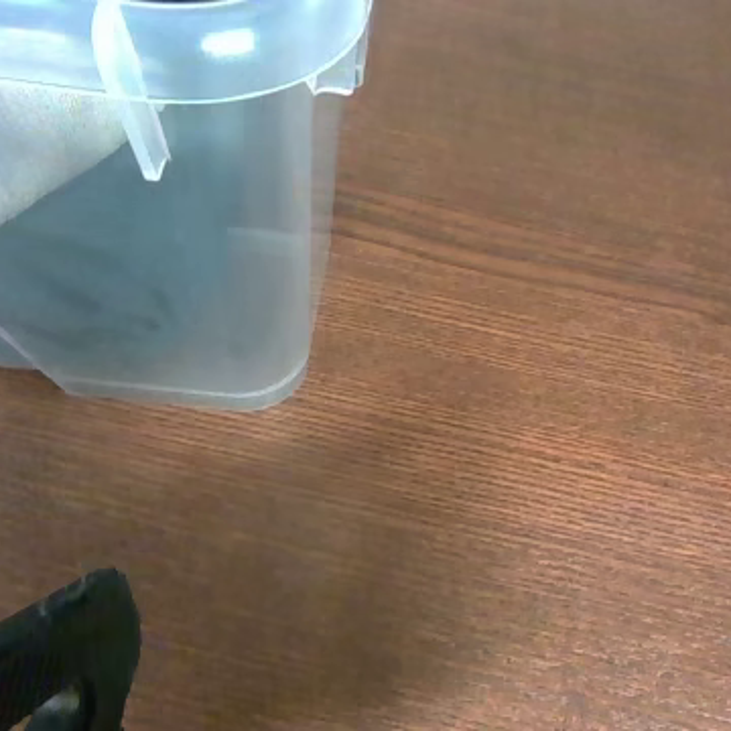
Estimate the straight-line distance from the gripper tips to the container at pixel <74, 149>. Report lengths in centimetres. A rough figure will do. Around 10 centimetres, I'd say.
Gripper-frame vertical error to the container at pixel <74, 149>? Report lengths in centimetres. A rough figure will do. It's 6 centimetres up.
